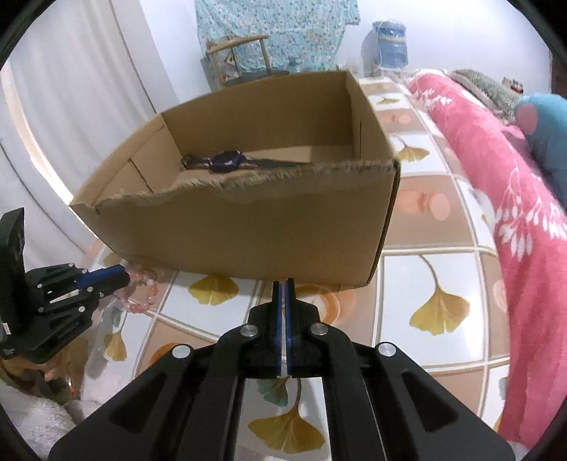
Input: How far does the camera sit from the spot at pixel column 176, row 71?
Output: 115.2 cm
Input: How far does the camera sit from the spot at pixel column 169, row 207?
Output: 11.7 cm
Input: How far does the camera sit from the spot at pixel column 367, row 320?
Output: 14.5 cm
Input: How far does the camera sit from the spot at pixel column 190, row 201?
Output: 11.0 cm
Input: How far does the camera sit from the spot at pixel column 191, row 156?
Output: 34.6 cm
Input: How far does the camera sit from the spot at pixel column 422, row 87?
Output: 38.0 cm
